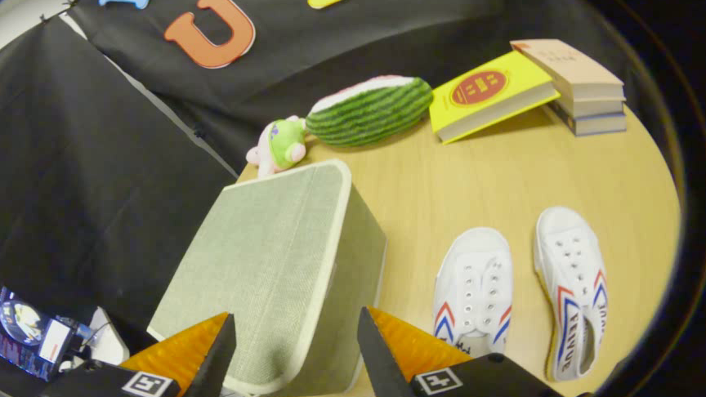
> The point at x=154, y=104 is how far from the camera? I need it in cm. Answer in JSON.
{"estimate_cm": 89.6}
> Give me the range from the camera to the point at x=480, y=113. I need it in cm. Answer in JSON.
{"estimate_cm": 42.1}
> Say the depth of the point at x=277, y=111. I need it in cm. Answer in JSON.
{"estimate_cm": 90.2}
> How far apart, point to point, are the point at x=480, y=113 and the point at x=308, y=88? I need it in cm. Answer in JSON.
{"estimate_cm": 57.7}
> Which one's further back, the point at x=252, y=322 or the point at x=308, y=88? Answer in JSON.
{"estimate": "point at x=308, y=88"}
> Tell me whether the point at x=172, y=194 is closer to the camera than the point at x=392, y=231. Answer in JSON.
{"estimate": false}
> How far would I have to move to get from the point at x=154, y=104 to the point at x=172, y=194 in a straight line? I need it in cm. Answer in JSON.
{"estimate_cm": 50.5}
